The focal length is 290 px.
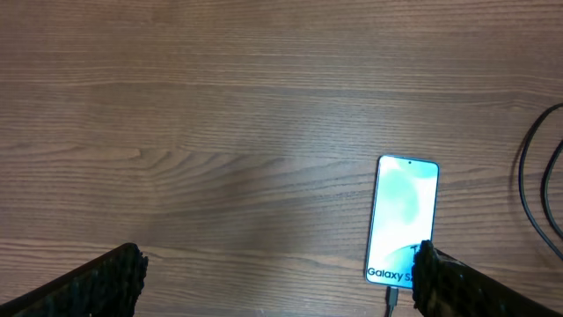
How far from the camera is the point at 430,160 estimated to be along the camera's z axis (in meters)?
0.365

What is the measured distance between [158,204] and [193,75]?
0.572 feet

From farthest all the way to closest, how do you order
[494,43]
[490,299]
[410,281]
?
[494,43] > [410,281] > [490,299]

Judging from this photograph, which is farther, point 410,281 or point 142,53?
point 142,53

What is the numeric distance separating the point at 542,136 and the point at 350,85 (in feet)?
0.839

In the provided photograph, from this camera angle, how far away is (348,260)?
35.7 centimetres

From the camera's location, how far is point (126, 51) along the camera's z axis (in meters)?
0.381

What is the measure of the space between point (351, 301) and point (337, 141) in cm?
20.1

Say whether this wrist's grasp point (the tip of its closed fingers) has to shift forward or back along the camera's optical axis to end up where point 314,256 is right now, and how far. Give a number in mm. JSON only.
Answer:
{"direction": "forward", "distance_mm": 262}

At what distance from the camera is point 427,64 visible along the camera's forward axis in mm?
375

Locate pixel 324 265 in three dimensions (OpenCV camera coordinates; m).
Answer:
(0.052, 0.133, 0.357)

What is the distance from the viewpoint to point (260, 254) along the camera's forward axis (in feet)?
1.176

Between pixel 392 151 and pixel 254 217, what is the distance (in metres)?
0.196

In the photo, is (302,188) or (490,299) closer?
(490,299)

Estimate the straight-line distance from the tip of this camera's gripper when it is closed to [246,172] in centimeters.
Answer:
27.5

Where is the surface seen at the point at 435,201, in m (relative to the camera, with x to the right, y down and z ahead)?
(0.194, 0.053, 0.359)

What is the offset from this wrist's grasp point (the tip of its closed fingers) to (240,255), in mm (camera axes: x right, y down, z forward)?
(-52, 88, 263)

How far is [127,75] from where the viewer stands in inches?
14.91

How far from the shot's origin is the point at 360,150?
1.204 feet

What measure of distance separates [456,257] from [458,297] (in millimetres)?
339

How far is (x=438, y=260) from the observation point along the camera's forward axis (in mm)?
86

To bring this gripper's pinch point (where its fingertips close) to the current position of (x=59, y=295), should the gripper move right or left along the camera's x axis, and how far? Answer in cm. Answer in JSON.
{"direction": "left", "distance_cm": 4.8}

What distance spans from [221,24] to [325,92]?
0.551 feet

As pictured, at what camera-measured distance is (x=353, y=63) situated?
37.6 cm

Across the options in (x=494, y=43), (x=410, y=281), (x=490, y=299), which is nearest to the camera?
(x=490, y=299)

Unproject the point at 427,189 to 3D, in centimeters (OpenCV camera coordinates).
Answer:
(18.1, 3.8, 35.3)
